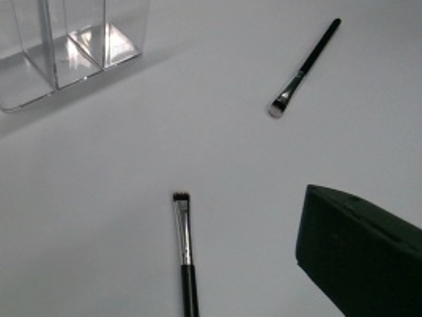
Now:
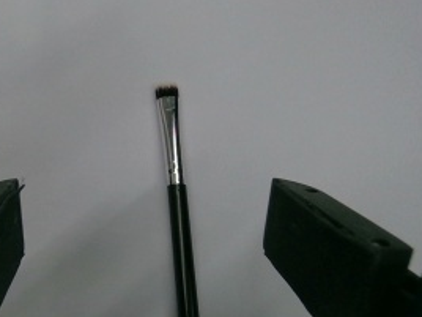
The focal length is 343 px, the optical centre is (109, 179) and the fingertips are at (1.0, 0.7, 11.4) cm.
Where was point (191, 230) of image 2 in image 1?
[200, 306]
